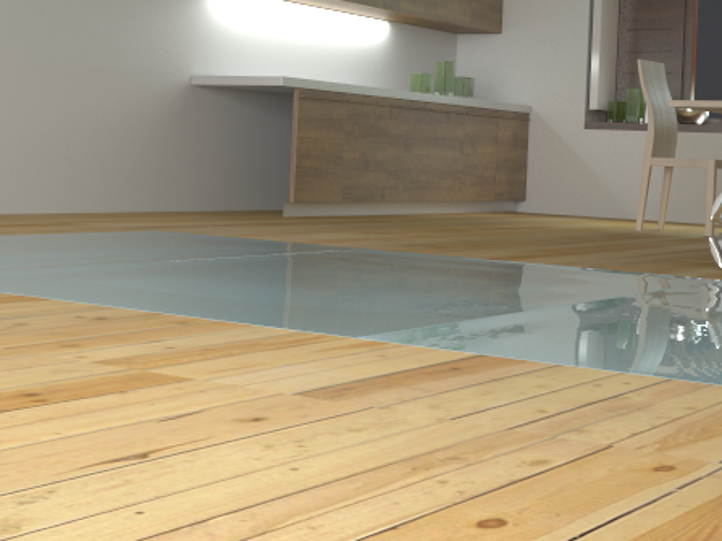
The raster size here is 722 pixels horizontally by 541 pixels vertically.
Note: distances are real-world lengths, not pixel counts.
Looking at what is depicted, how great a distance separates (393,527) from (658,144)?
7349 mm

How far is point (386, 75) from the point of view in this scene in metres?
10.2

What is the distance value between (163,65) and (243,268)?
3.84 metres

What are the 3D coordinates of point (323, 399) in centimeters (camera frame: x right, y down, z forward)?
(-6, 19, 220)

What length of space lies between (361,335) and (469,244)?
3.42 meters

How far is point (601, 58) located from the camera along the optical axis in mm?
10529

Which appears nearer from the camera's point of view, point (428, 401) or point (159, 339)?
point (428, 401)

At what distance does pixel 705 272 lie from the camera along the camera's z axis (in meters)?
5.35

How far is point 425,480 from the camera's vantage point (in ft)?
5.56

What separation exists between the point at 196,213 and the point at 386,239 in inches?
77.8

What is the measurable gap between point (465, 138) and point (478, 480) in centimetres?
833

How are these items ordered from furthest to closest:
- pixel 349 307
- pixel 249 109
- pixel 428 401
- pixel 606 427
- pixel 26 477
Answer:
pixel 249 109 → pixel 349 307 → pixel 428 401 → pixel 606 427 → pixel 26 477

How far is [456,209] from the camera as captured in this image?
10047 mm

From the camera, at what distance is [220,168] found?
8631mm

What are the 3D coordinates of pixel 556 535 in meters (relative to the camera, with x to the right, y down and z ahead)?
(0.20, 0.26, 1.48)

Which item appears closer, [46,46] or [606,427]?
[606,427]

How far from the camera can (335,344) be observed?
2834mm

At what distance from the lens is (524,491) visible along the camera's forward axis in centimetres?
166

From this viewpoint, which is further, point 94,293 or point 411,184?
point 411,184

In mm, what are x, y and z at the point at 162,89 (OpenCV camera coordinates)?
(-1137, -1033, 8098)

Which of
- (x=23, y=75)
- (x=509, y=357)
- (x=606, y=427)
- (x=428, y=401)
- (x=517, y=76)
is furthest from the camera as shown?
(x=517, y=76)

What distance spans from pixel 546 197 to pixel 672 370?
8.11m

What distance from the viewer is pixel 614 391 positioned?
2.43m
